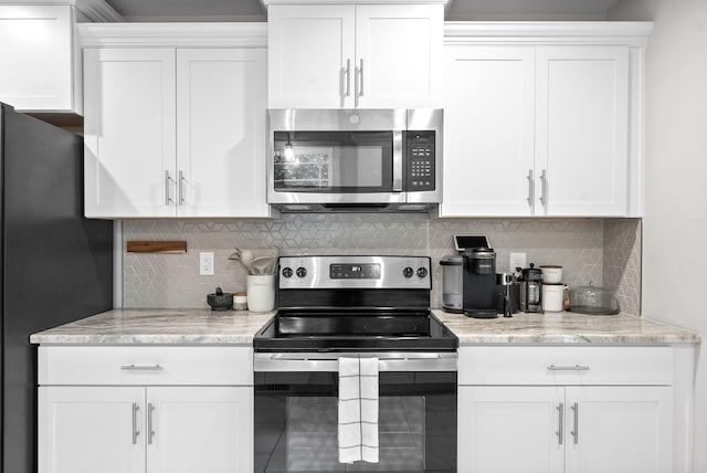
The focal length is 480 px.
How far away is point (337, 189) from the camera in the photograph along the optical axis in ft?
7.04

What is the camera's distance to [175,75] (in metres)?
2.20

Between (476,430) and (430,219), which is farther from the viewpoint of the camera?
(430,219)

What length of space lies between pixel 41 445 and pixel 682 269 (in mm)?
2661

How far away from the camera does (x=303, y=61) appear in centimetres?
214

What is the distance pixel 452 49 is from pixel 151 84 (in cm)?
140

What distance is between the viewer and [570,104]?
2.23 metres

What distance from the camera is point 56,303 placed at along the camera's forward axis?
201 centimetres

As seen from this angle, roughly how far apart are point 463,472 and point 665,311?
1.13 metres

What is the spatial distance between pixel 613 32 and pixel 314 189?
5.12 ft

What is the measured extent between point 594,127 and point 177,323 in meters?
2.10

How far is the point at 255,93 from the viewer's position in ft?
7.27

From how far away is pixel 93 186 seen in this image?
221 cm

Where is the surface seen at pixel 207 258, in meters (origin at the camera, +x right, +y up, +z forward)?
(-0.79, -0.12, 2.56)

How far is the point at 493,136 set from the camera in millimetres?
2227

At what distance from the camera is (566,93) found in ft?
7.30

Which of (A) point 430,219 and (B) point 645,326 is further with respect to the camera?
(A) point 430,219

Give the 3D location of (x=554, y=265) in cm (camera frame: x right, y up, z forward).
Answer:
(108, -16, 256)

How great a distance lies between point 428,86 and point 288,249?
3.57ft

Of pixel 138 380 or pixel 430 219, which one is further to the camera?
pixel 430 219

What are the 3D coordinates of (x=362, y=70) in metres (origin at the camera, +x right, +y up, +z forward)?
(0.04, 0.75, 2.15)
